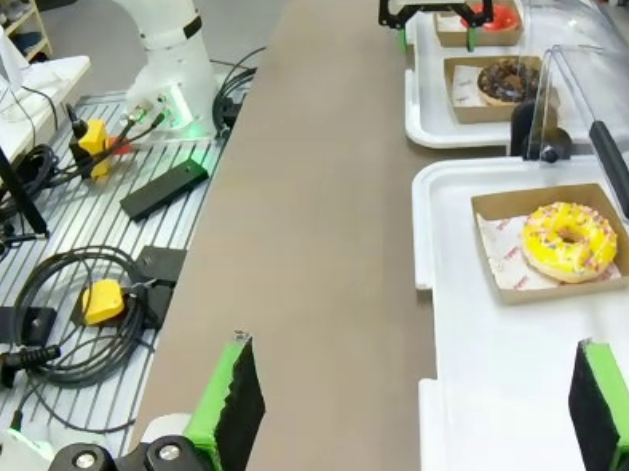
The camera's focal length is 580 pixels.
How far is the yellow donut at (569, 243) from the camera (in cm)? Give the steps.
Actual span ≈ 9.3 cm
Opposite edges: (522, 242), (617, 242)
Apparent span = 617 - 522 = 95 px
Depth = focal length * actual span / apparent span = 580 * 9.3 / 95 = 56.8 cm
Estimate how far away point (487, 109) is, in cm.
72.6
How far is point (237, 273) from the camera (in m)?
0.587
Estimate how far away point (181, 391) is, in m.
0.483
